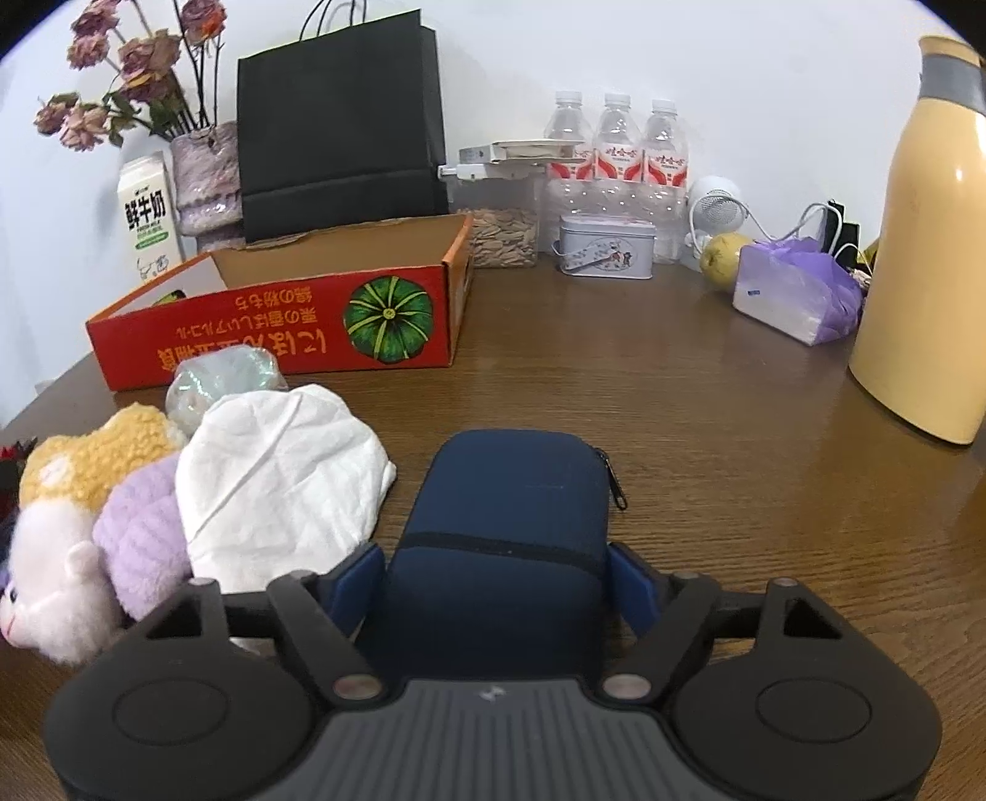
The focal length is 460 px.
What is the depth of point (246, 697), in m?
0.048
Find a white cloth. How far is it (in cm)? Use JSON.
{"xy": [282, 482], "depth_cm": 14.8}
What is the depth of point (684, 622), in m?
0.072
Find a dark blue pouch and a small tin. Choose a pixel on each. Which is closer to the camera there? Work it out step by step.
Dark blue pouch: at (494, 585), depth ≈ 11.7 cm
Small tin: at (597, 246), depth ≈ 45.2 cm
Comparison: 11.7 < 45.2
Closer: dark blue pouch
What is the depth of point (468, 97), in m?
0.468
